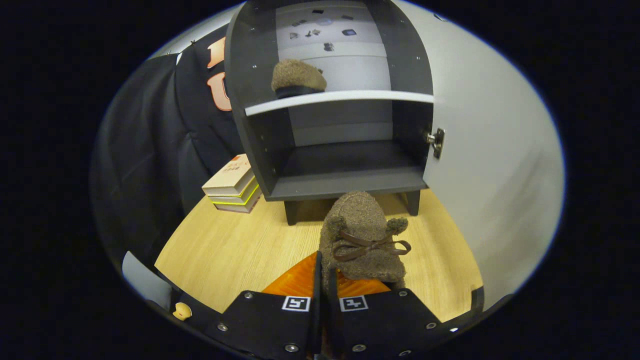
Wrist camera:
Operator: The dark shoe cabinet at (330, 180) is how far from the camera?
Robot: 35.2 centimeters
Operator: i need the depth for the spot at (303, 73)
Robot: 19.1 centimeters
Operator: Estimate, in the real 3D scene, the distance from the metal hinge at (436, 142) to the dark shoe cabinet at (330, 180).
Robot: 22.9 centimeters
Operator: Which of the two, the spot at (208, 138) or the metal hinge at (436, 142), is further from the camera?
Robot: the spot at (208, 138)
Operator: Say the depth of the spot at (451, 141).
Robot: 17.6 centimeters
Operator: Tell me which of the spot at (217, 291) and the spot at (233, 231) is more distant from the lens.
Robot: the spot at (233, 231)
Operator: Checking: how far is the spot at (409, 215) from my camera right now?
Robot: 37.2 centimeters
